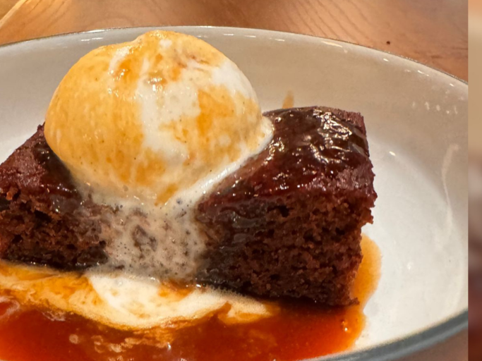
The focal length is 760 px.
Would the ice cream scoop make it through a 0.11m-wide passage?
A: Yes B: No
A

